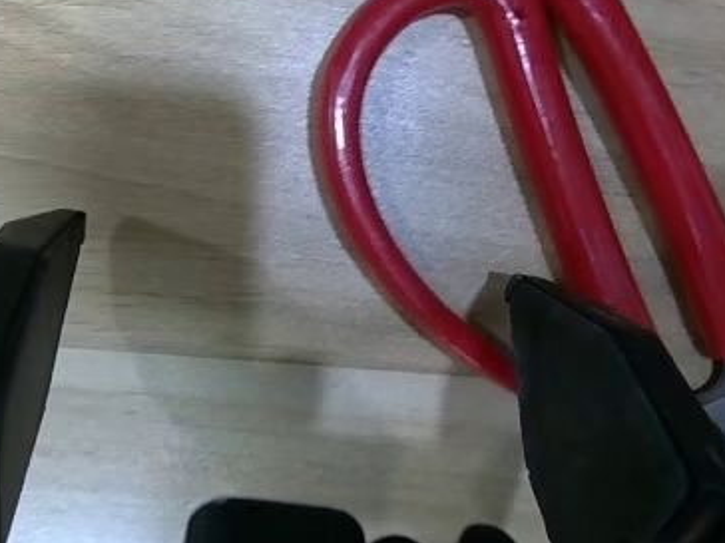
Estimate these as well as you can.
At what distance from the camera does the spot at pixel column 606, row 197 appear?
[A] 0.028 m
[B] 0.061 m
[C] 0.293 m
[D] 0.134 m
[D]
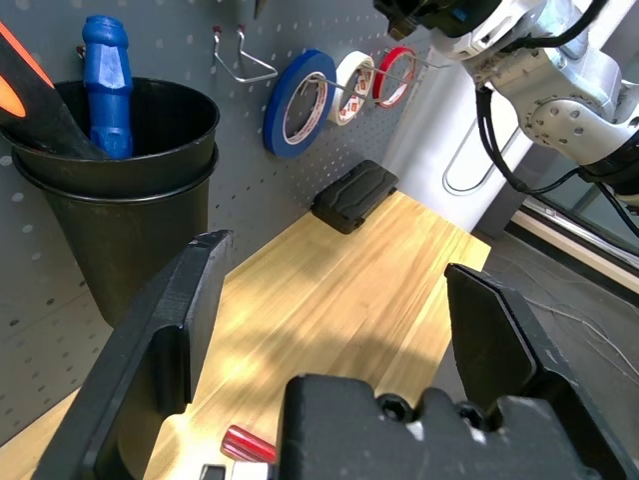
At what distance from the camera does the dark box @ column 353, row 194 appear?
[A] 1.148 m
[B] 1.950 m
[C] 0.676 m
[C]
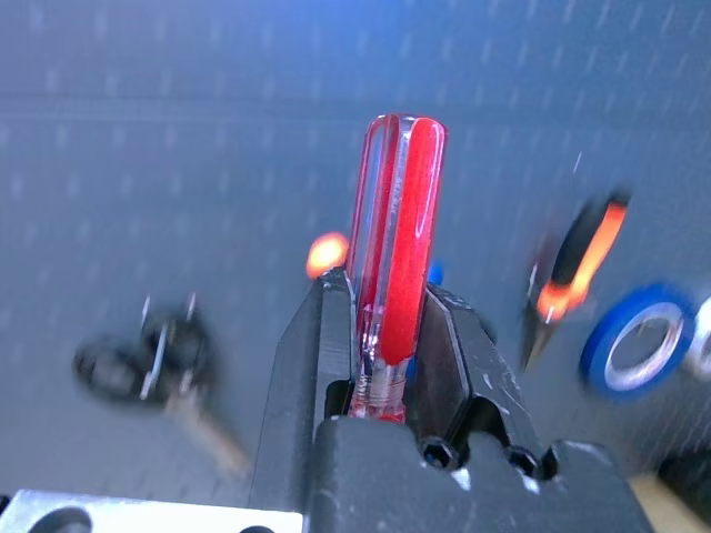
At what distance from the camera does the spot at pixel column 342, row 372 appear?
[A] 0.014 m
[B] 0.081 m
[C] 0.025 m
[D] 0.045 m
[B]
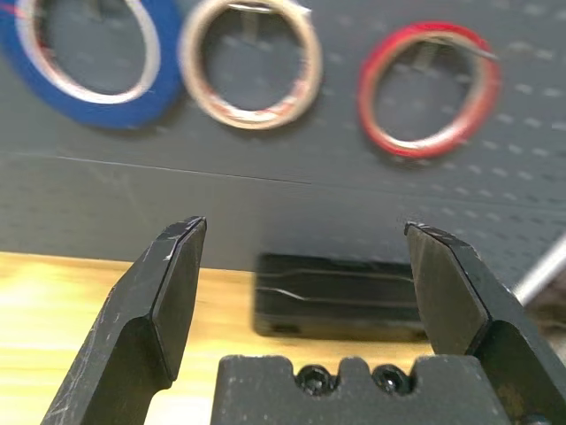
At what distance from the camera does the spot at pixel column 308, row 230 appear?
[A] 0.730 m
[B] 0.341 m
[B]
